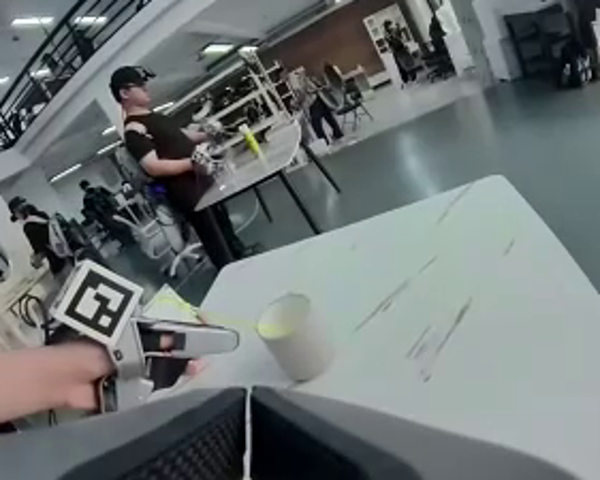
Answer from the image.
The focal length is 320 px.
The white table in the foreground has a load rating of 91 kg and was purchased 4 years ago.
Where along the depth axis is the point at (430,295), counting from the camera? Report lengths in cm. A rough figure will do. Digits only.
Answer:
46
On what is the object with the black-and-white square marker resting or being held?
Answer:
A person's hand or wrist
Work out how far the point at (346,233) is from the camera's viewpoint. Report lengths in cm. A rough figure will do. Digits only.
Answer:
72
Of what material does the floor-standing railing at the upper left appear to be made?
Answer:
Metal
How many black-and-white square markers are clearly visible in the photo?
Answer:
There is one black-and-white square marker.
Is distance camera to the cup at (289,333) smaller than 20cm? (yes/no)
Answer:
no
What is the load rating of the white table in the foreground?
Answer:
91 kg
